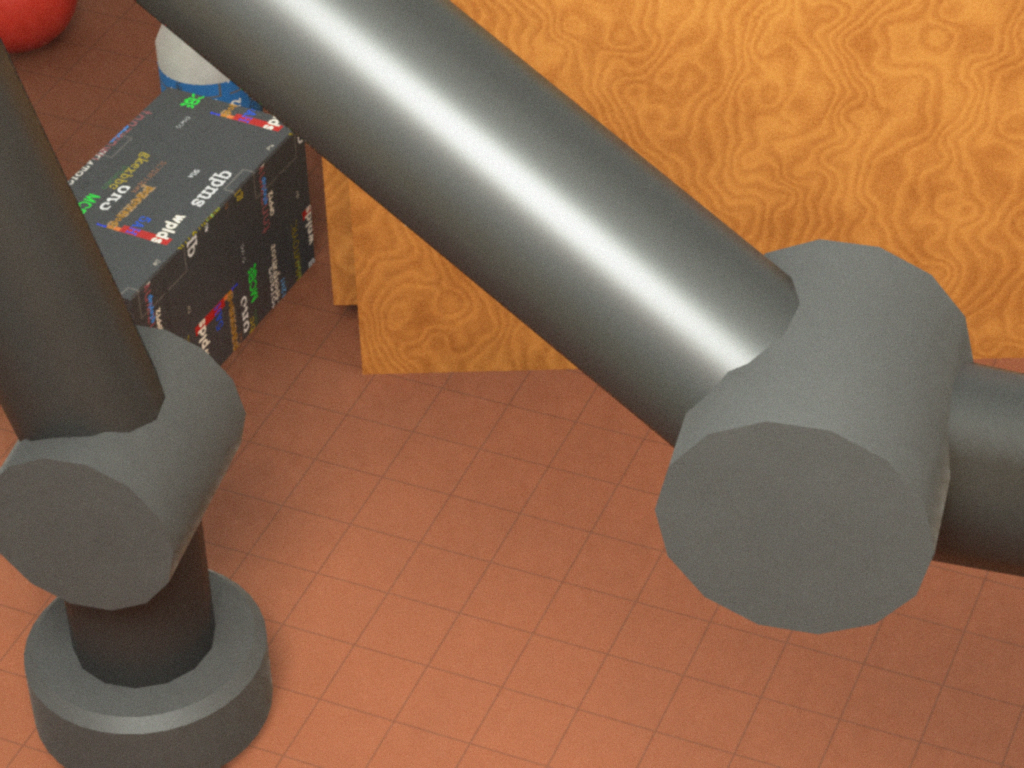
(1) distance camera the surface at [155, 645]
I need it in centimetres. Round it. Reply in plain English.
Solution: Depth: 89 centimetres.
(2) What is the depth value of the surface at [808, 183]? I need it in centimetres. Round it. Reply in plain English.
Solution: It's roughly 102 centimetres from the lens.
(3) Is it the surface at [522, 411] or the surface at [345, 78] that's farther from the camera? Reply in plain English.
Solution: The surface at [522, 411] is the more distant one.
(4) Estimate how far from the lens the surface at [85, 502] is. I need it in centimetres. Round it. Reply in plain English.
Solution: That's 83 centimetres.
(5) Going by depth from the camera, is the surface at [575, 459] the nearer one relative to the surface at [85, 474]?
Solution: No
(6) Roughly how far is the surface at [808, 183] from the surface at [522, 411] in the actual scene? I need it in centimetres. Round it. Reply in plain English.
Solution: 15 centimetres or so.
